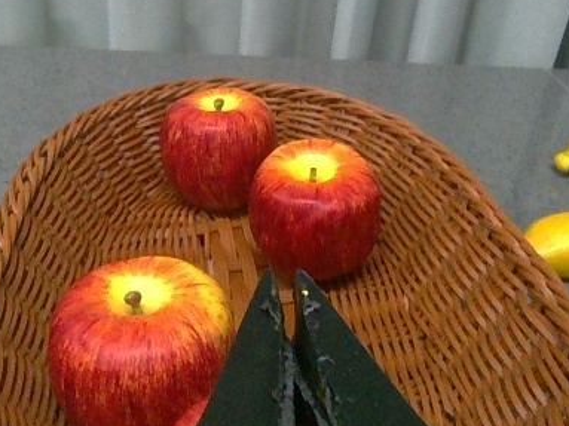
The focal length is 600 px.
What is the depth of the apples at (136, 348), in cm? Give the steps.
Real span ~ 7.0 cm
Edge pixels: (68, 418), (207, 276)
Span in pixels = sqrt((207 - 68)**2 + (418 - 276)**2) = 199 px
Distance = focal length * real span / span in pixels = 600 * 7.0 / 199 = 21.1 cm
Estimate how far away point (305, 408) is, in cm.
7.6
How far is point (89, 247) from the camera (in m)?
0.330
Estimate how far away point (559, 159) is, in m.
0.447
